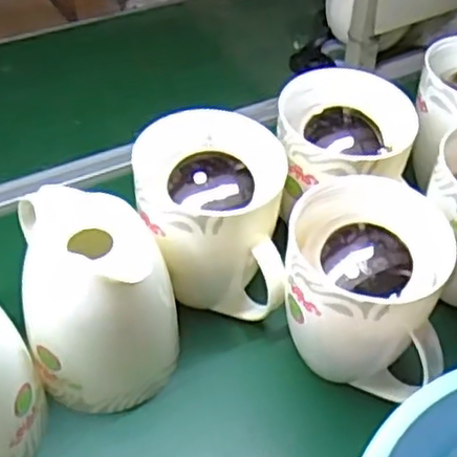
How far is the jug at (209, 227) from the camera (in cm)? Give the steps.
Edge pixels: (209, 108), (209, 310)
Actual size ≈ 21.6 cm
Size in the image = 310 - 108 = 202 px
Focal length ≈ 710 px
Distance = focal length × actual size / size in the image = 710 × 21.6 / 202 = 75.9 cm
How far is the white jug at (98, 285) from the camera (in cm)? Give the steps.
Edge pixels: (80, 189), (102, 413)
Actual size ≈ 21.8 cm
Size in the image = √((102 - 80)² + (413 - 189)²) = 225 px
Distance = focal length × actual size / size in the image = 710 × 21.8 / 225 = 68.8 cm
